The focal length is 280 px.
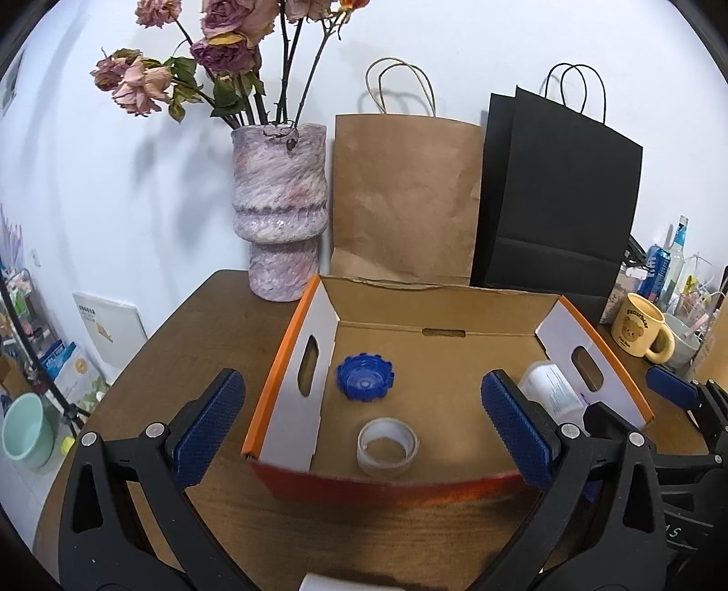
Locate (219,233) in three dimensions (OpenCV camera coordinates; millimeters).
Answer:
(-260, -99, 457)

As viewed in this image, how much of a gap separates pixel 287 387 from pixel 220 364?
13.1cm

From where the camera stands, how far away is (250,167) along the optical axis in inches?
11.07

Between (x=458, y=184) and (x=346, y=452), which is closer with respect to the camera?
(x=346, y=452)

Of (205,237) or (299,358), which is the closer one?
(299,358)

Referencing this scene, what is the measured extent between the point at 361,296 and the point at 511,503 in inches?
10.51

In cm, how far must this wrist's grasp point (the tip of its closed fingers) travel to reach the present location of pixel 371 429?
10.0

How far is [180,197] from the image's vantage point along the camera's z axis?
0.43m

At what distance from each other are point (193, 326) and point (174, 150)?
0.34 meters

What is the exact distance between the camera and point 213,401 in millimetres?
77

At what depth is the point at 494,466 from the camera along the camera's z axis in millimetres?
181

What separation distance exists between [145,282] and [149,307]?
0.245 feet

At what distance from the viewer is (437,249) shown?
1.197 ft

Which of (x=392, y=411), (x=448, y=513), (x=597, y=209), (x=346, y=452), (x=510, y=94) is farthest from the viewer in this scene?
(x=510, y=94)

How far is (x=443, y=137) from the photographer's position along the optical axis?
31.2 cm

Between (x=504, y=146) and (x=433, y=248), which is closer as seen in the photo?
(x=504, y=146)

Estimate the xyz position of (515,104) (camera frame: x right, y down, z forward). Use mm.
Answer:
(182, -217, 242)

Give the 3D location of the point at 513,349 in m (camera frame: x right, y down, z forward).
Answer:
(0.196, 0.079, 0.318)

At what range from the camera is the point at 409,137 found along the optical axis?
1.049 feet

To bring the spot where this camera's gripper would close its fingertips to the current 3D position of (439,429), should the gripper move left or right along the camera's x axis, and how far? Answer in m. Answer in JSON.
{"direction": "right", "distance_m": 0.069}

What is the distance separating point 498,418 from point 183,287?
618 mm

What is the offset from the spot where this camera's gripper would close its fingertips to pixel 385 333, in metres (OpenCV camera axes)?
(0.029, 0.020, 0.206)

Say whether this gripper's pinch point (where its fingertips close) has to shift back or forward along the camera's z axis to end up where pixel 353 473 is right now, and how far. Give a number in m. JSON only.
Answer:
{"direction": "forward", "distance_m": 0.048}

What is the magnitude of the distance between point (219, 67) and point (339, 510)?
0.39m

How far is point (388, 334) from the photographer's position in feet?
1.10

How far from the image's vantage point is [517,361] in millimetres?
299

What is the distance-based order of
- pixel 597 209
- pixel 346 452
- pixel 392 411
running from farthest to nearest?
pixel 597 209
pixel 392 411
pixel 346 452
